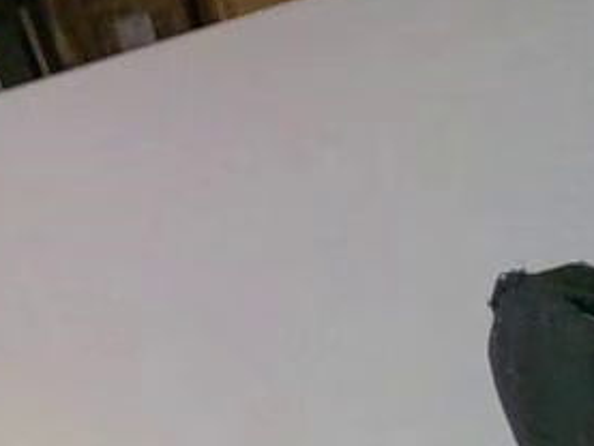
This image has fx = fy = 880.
[request] Report the depth value at the spot at pixel [515, 346]. No need to be exact. Answer in a sentence.
[reply] It's about 10 centimeters away.
[request] Estimate depth: the spot at pixel [305, 389]. No need to be exact. Answer in a sentence.
[reply] That's 31 centimeters.
[request] Please compare the spot at pixel [284, 153] and the spot at pixel [277, 281] and say which is nearer to the camera. Answer in a sentence.
[reply] I'd say the spot at pixel [277, 281].
[request] Distance of the spot at pixel [256, 337] from the lens? No need to be exact. Answer in a sentence.
[reply] I'd say 34 centimeters.
[request] Would you say the spot at pixel [569, 380] lies more than 19 centimeters from where the camera is? Answer yes or no.
[reply] no
[request] What's the camera's distance to the spot at pixel [539, 387]? No need to be exact. Tell me briefly.
[reply] 10 centimeters from the camera.
